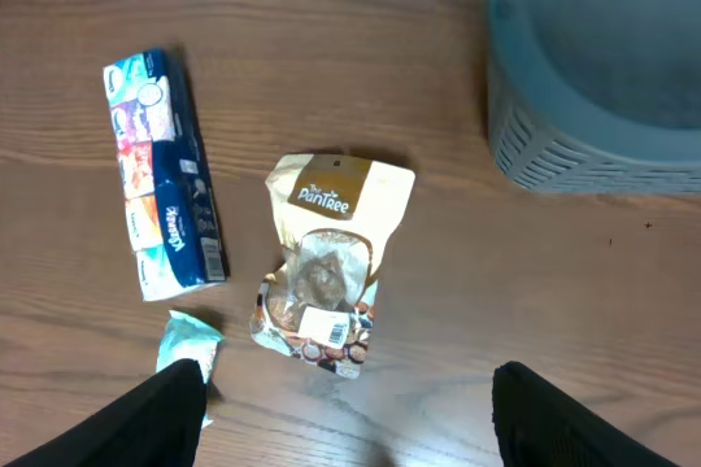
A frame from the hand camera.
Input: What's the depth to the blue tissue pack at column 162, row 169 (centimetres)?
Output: 42.9 cm
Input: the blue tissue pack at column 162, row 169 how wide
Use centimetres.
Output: 9.1 cm
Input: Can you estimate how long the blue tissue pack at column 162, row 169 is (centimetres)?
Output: 26.5 cm
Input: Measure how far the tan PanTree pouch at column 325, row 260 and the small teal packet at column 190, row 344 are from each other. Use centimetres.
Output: 16.1 cm
